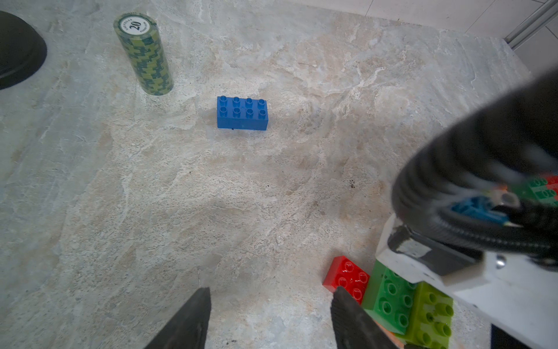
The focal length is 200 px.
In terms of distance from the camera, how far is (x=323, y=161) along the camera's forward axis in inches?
10.01

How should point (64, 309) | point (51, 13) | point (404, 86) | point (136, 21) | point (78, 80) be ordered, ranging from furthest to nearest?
point (404, 86)
point (51, 13)
point (78, 80)
point (136, 21)
point (64, 309)

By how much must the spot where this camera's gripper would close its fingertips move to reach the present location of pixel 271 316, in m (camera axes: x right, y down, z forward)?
(0.000, 0.063, 0.081)

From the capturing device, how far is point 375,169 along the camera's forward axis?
26.5cm

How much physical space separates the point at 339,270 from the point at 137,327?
0.588ft

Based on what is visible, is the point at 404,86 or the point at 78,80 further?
the point at 404,86

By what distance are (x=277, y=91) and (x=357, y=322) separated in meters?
0.280

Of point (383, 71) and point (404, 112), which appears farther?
point (383, 71)

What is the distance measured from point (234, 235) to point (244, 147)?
10.0 centimetres

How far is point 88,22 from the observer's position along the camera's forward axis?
272mm

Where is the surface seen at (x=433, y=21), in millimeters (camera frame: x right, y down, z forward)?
(392, -362, 469)

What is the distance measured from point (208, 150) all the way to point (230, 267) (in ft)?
0.407

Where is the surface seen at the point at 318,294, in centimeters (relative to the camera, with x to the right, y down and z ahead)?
(4.6, 10.2, 19.1)

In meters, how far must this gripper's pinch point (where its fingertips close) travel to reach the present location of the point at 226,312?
0.102

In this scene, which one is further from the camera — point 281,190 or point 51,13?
point 51,13

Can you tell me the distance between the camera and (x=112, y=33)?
0.894 feet

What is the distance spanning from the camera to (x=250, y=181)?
22.4cm

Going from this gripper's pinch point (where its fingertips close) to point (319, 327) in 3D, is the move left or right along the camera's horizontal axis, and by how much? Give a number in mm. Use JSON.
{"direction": "right", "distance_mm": 44}

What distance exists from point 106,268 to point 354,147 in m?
0.302

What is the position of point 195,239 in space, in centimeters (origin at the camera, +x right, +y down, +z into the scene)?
(-7.4, 5.1, 19.0)

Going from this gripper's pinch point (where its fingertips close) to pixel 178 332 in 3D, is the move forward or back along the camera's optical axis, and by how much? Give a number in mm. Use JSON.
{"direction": "back", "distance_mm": 30}

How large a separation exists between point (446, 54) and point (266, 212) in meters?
0.534

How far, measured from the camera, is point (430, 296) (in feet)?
0.509

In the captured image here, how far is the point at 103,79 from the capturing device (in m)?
0.241

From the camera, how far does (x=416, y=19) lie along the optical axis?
1.528ft

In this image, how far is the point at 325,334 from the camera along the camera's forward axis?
178 mm

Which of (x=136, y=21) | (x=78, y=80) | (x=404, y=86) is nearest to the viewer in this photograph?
(x=136, y=21)
